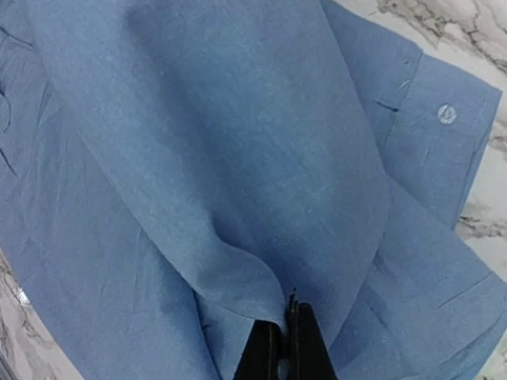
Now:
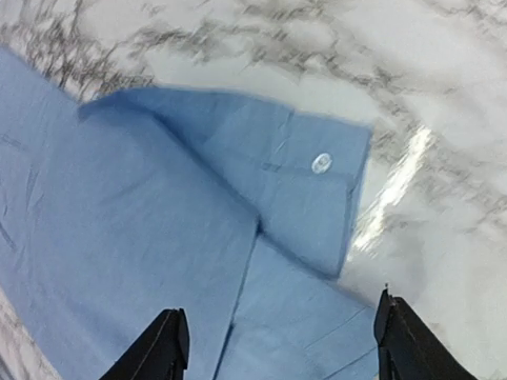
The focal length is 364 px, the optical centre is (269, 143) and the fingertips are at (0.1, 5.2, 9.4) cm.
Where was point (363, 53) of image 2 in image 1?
[504, 36]
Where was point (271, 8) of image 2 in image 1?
out of view
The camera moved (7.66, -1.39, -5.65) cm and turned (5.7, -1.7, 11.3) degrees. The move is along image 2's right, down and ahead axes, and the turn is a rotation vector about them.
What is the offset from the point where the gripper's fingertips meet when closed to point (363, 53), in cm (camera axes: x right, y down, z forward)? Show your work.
In image 1: (504, 36)
Lens distortion: too large to triangulate
Depth by eye ≈ 25.7 cm
Right of the camera ≈ 7.0 cm
Down from the camera ≈ -6.7 cm
From the fingertips = (right, down, depth) - fingertips = (7.0, -6.7, 25.7) - (0.1, 5.2, 9.4) = (6.9, -11.9, 16.3) cm
Between the fingers? no
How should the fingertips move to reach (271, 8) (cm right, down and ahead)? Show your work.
In image 1: out of view, so can't triangulate
Depth by eye ≈ 29.2 cm
Right of the camera ≈ 0.2 cm
Down from the camera ≈ -11.3 cm
From the fingertips = (right, down, depth) - fingertips = (0.2, -11.3, 29.2) - (0.1, 5.2, 9.4) = (0.1, -16.5, 19.8) cm
Between the fingers? no
